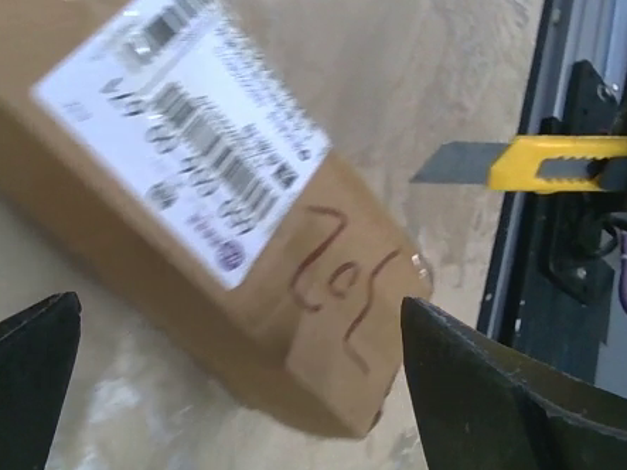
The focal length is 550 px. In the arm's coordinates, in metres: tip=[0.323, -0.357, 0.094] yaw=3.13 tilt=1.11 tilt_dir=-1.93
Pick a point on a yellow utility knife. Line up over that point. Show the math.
Yellow utility knife: pixel (539, 163)
Spot straight below the gripper: (218, 307)
Offset right in the picture ≈ 0.117 m
Offset up in the picture ≈ 0.052 m
Picture right, in the arm's axes = (cos(yaw), sin(yaw)) = (cos(3.13), sin(3.13)) = (-1.000, 0.012)
Picture up, in the arm's axes = (-sin(yaw), cos(yaw)) = (-0.012, -1.000)
Move = offset right × picture right + offset up × picture up = 0.117 × (-1.000, 0.012) + 0.052 × (-0.012, -1.000) = (-0.118, -0.051) m
New position = tip + move = (0.323, -0.357) + (-0.118, -0.051) = (0.205, -0.408) m
Length of the move = √((-0.118)² + (-0.051)²) = 0.129 m
Already lined up (within 0.02 m)? 0.129 ≥ 0.02, so no
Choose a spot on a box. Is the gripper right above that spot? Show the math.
Box: pixel (19, 6)
Spot straight below the gripper: (218, 307)
Offset right in the picture ≈ -0.058 m
Offset up in the picture ≈ 0.072 m
Picture right, in the arm's axes = (cos(yaw), sin(yaw)) = (cos(3.13), sin(3.13)) = (-1.000, 0.012)
Picture up, in the arm's axes = (-sin(yaw), cos(yaw)) = (-0.012, -1.000)
Move = offset right × picture right + offset up × picture up = -0.058 × (-1.000, 0.012) + 0.072 × (-0.012, -1.000) = (0.057, -0.073) m
New position = tip + move = (0.323, -0.357) + (0.057, -0.073) = (0.380, -0.430) m
Length of the move = √(0.057² + (-0.073)²) = 0.093 m
Lined up (within 0.02 m)? 0.093 ≥ 0.02, so no
